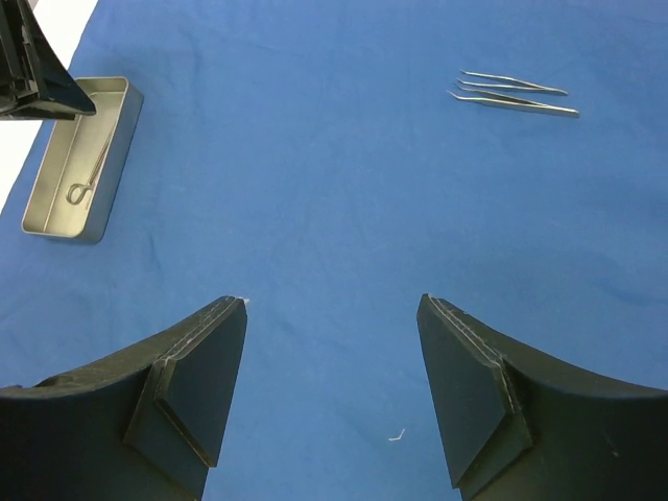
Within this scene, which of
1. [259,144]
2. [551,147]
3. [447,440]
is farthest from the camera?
[259,144]

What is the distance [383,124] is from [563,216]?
0.184 meters

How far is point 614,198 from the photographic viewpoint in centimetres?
33.4

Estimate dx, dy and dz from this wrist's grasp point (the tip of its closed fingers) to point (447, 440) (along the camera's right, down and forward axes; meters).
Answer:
(0.037, 0.037, -0.030)

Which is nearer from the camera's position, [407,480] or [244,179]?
[407,480]

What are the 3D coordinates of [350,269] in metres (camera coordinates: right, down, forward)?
(0.017, 0.019, 0.377)

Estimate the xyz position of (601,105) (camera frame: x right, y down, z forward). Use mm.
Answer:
(237, -126, 357)

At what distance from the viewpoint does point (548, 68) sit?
1.242 ft

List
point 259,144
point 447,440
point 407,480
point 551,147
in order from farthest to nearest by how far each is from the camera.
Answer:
point 259,144, point 551,147, point 407,480, point 447,440

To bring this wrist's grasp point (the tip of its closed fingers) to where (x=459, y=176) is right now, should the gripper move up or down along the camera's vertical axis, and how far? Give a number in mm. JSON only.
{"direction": "up", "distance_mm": 85}

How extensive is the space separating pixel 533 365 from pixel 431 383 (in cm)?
6.3

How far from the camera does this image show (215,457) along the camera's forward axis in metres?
0.117

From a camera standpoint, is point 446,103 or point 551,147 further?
point 446,103

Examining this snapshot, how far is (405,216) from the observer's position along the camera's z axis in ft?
1.238

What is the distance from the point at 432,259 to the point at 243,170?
0.709 feet

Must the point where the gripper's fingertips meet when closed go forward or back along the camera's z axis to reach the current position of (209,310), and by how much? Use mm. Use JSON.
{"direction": "back", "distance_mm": 25}

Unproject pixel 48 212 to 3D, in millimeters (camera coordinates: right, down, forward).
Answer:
(-338, -44, 485)

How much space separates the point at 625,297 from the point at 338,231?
240 millimetres

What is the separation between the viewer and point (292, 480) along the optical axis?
1.120ft

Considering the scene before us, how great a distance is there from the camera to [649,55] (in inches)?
14.04

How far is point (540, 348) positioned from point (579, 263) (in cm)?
7.6

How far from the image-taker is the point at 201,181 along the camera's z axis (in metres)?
0.444

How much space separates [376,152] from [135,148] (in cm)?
28.7

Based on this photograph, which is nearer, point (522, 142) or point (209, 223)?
point (522, 142)

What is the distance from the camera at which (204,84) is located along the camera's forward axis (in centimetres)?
47.9

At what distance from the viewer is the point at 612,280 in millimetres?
319

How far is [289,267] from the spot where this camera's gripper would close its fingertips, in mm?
246
